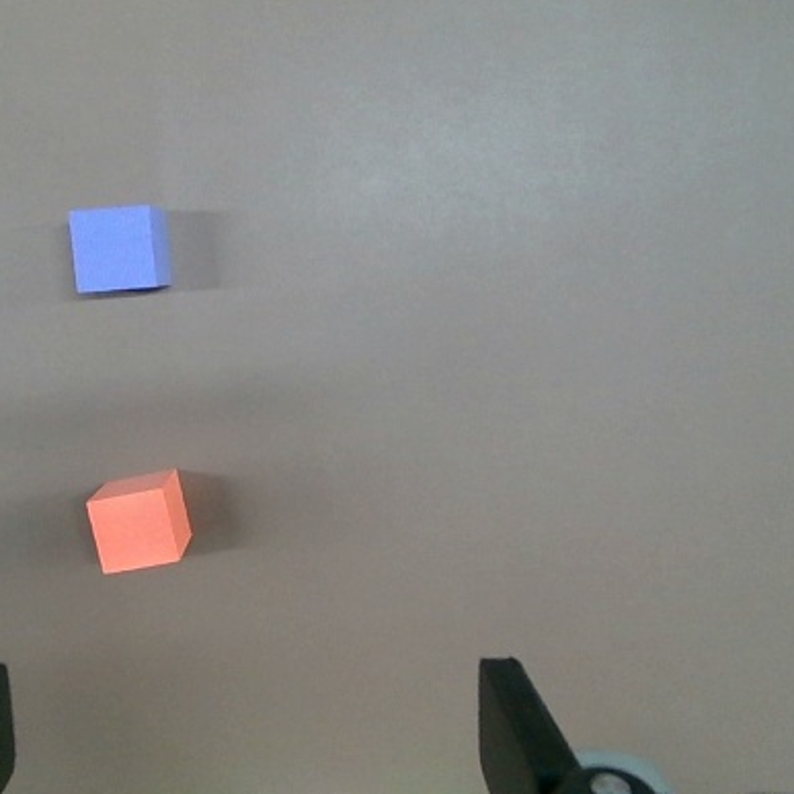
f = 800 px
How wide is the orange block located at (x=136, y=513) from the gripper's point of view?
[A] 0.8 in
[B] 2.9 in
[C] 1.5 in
B
